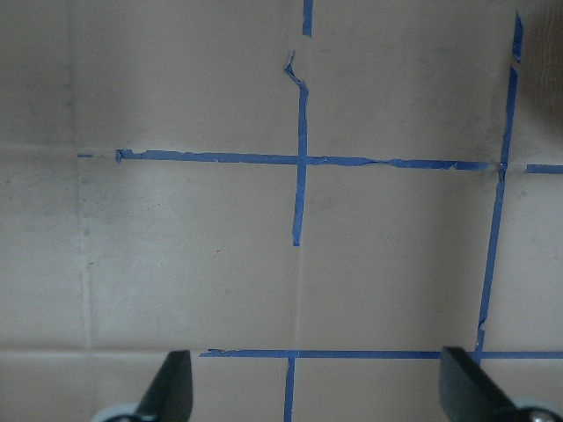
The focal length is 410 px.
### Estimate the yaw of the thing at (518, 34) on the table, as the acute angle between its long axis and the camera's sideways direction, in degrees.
88

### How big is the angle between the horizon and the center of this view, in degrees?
79

